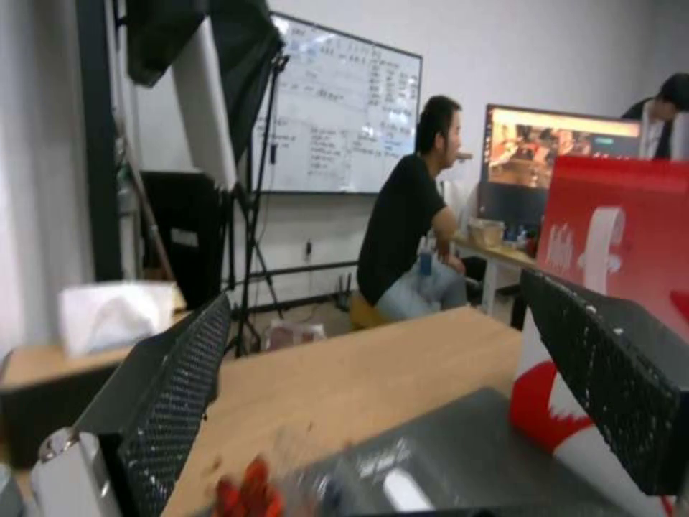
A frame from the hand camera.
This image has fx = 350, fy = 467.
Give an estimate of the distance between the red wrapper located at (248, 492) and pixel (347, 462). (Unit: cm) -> Estimated: 12.2 cm.
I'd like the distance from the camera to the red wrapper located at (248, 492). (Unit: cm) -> It's 35.2 cm away.
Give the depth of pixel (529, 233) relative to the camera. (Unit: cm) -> It's 150.7 cm away.
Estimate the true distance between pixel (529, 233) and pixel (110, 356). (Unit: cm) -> Just about 155.0 cm.
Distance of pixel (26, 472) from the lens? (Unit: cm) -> Around 37.1 cm.
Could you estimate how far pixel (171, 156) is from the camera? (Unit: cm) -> The depth is 221.3 cm.
